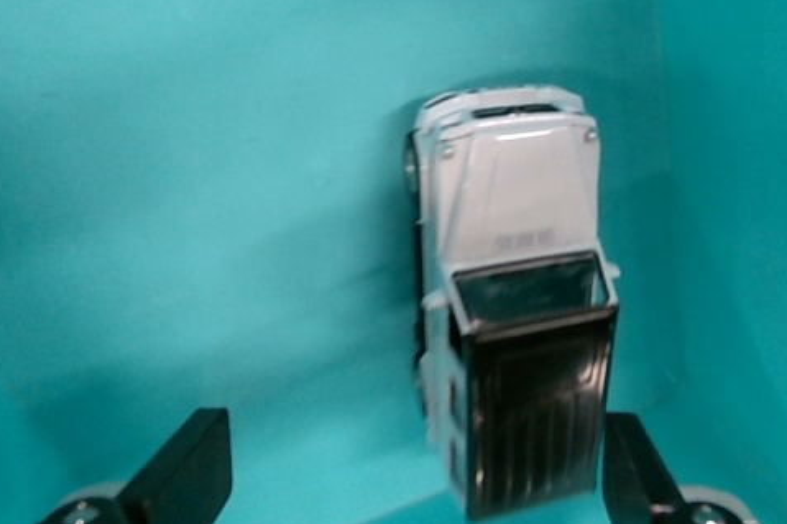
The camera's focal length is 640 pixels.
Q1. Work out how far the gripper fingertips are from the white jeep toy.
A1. Something like 4.0 centimeters.

